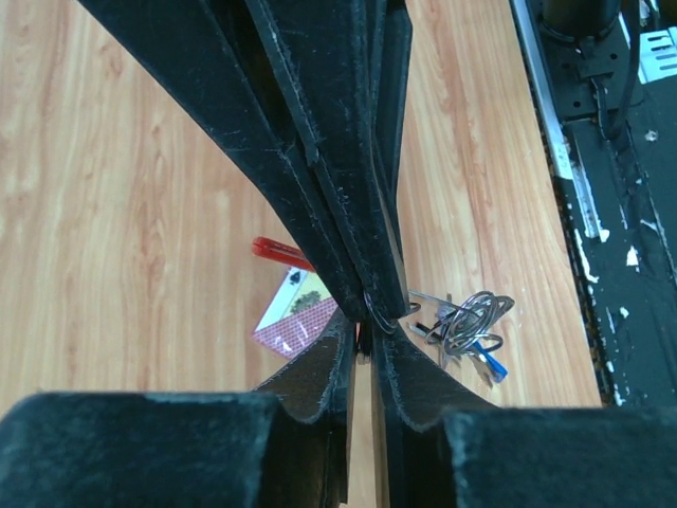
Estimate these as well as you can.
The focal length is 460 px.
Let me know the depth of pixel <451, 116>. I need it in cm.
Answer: 41.1 centimetres
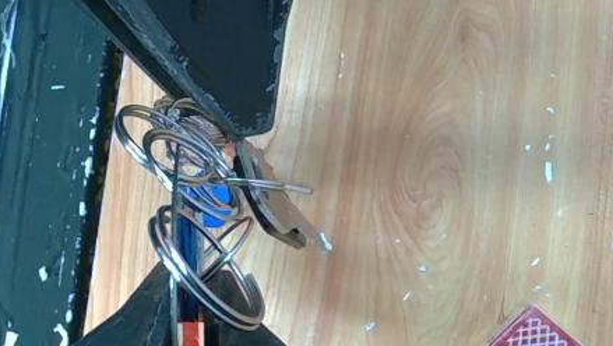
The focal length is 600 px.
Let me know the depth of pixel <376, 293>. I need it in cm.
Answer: 27.6 centimetres
